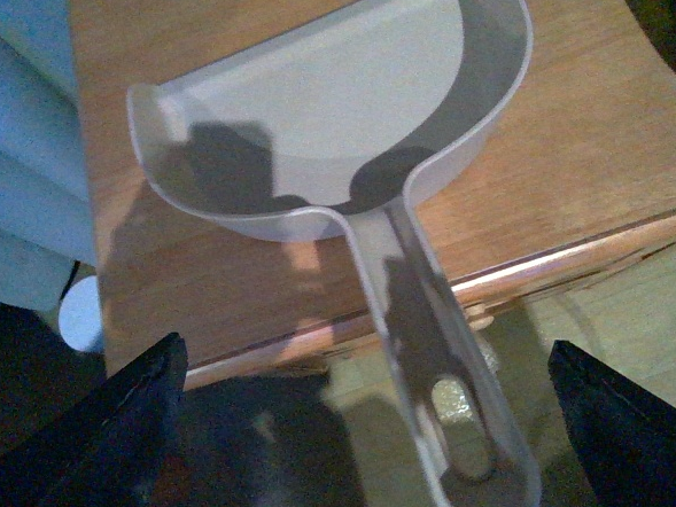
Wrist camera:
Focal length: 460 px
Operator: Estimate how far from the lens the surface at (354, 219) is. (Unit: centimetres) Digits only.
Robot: 20.5
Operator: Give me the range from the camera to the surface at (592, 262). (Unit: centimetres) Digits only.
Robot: 25.0
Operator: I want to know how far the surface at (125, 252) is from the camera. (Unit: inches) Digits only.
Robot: 11.0
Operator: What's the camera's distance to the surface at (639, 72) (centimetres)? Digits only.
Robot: 26.3
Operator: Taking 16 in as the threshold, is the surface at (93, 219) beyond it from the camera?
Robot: no
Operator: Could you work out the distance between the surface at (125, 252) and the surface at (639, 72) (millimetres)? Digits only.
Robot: 321
